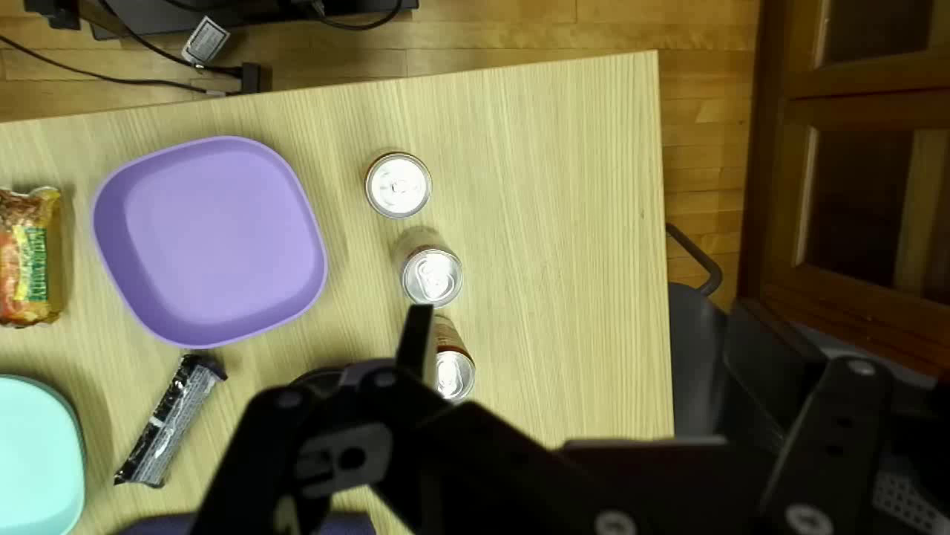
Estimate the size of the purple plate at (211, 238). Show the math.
Physical size ≈ 18.7 cm
Edges: (171, 146), (248, 337)
Size in the image = √((248 − 171)² + (337 − 146)²) = 206 px
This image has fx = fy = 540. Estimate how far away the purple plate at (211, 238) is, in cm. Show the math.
Distance from the camera = focal length × physical size ÷ size in the image = 540 × 18.7 ÷ 206 = 49.0 cm
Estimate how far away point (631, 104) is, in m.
0.586
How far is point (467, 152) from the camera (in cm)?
55.9
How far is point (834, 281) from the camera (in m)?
1.191
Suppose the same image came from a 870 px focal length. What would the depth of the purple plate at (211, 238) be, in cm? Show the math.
Distance from the camera = focal length × physical size ÷ size in the image = 870 × 18.7 ÷ 206 = 79.0 cm
